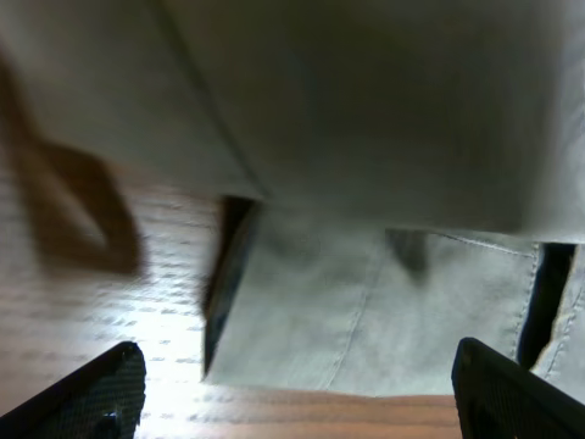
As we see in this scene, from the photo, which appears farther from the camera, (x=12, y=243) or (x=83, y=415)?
(x=12, y=243)

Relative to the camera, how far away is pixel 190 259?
115 mm

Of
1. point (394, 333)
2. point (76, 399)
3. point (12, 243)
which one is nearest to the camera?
point (76, 399)

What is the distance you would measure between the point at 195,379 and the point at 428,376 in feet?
0.29

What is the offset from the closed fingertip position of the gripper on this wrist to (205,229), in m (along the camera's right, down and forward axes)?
(-0.023, -0.031, 0.018)

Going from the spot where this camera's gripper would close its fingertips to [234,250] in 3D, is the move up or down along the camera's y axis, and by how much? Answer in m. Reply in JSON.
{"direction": "up", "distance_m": 0.025}

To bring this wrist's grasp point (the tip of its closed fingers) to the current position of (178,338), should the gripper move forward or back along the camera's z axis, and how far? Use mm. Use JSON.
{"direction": "forward", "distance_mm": 27}

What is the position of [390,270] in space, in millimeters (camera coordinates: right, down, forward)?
(33, 17, 132)

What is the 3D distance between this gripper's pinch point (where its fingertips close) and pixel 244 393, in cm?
5.3

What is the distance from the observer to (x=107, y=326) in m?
0.11

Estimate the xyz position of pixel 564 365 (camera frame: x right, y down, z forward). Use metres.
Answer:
(0.122, 0.065, 0.177)

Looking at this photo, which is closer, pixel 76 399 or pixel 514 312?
pixel 76 399

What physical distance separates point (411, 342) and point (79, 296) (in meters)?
0.11

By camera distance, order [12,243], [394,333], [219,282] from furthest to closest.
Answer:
[394,333] > [219,282] > [12,243]

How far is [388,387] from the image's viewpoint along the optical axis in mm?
148

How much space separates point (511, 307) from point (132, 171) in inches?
5.76

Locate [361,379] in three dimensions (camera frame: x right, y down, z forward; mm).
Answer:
(25, 58, 142)

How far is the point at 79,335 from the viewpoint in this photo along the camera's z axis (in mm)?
112

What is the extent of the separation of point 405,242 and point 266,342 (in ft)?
0.18

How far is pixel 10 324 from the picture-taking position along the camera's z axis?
0.10 meters

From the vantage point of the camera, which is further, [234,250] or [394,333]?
[394,333]

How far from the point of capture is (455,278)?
0.468ft

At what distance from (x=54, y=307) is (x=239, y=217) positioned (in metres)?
0.06

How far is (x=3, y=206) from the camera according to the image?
0.10m

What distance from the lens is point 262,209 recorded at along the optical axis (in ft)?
0.37

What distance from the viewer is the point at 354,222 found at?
120mm

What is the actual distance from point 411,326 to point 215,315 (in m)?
0.07
